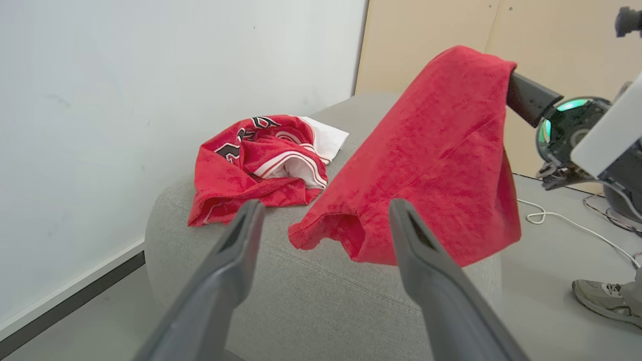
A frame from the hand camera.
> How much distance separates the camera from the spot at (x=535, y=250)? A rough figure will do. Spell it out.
Thirty-nine inches
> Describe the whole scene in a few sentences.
A red garment is held up by a robot gripper on the right, above a rounded grey upholstered surface where another red garment with white and black details lies crumpled. Two dark gripper fingers reach in from the bottom of the view. Behind are a white wall and beige panels, with a cable and a shoe on the grey floor at the right.
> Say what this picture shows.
A robot gripper holds up a piece of red clothing over a grey padded seat, on which another red garment lies in a heap.
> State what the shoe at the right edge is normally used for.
Wearing on a foot
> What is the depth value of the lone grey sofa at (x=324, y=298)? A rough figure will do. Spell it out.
Fifteen inches
